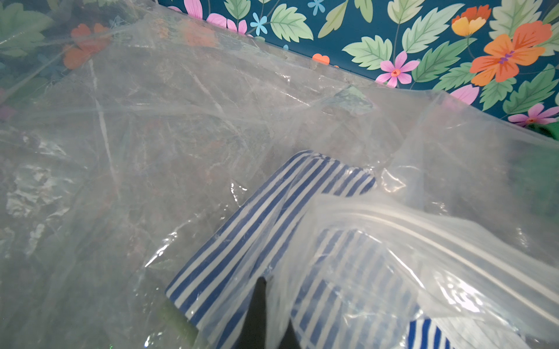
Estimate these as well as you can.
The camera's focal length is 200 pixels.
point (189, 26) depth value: 338 mm
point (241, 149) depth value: 228 mm
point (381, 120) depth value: 294 mm
